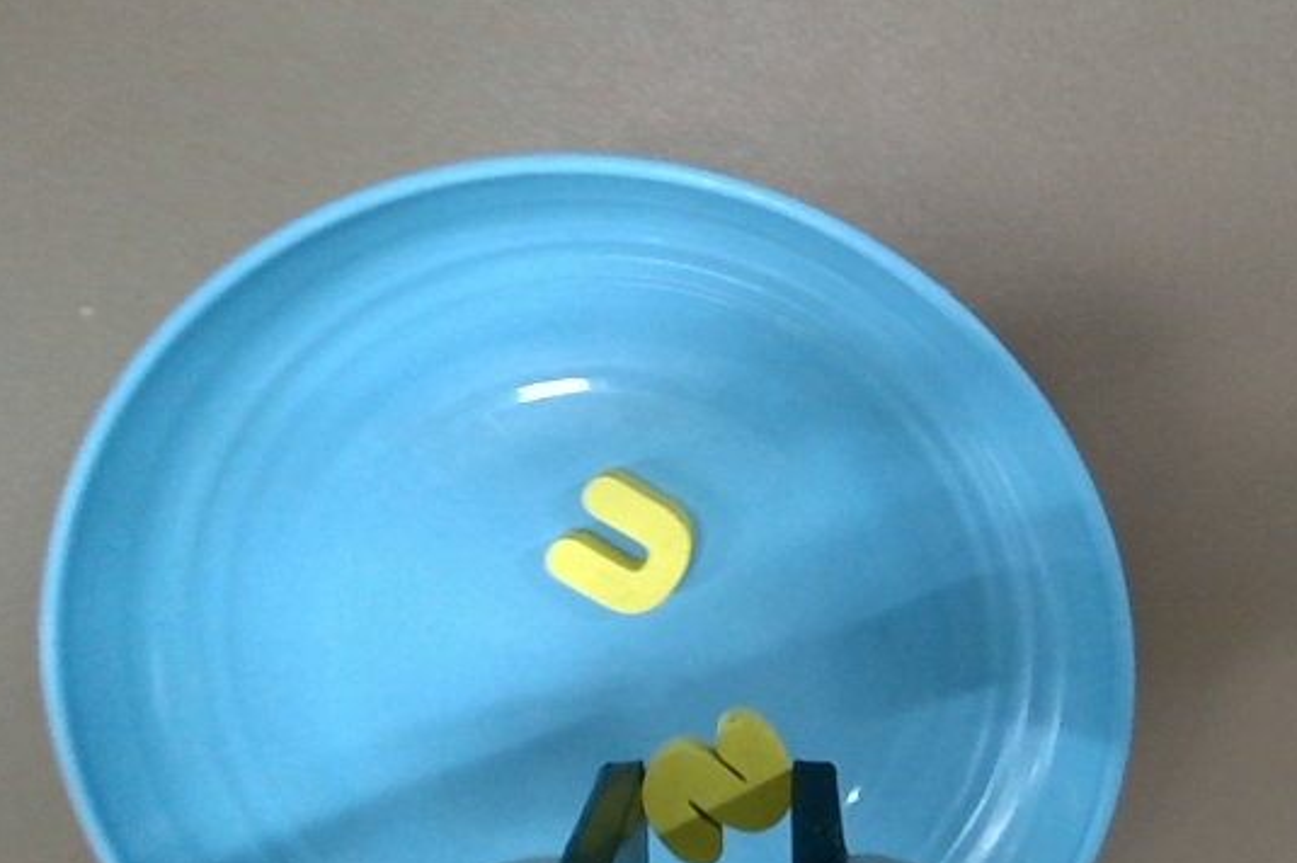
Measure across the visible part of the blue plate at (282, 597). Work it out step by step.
Physical size ≈ 18.4 cm
Edges: (44, 588), (1103, 511)
Apparent size = √((1103 - 44)² + (588 - 511)²) = 1062 px
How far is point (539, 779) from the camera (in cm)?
19.3
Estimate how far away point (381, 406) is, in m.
0.17
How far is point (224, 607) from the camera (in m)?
0.18
